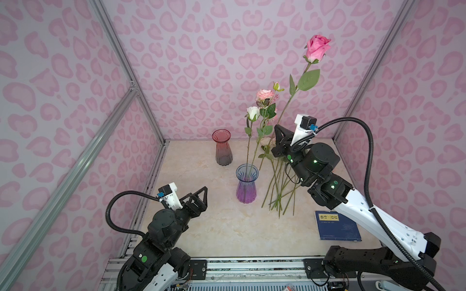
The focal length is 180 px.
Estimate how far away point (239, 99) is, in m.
1.05
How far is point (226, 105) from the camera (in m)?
1.07
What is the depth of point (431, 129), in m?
0.66
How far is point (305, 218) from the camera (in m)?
0.89
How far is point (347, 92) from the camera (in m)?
1.01
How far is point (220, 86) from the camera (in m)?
0.98
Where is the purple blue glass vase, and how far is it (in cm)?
(246, 174), 85.3 cm
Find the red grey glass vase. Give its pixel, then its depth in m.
(222, 136), 0.995 m
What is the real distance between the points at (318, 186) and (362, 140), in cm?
74.5
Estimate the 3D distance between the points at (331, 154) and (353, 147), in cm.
81.3
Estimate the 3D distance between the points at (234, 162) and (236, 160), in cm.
2.0
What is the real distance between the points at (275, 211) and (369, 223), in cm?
51.6
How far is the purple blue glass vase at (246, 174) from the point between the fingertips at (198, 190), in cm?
25.7
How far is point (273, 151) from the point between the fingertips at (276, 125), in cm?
9.9
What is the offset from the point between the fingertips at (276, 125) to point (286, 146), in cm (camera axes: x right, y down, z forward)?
1.2, 7.2, -7.6
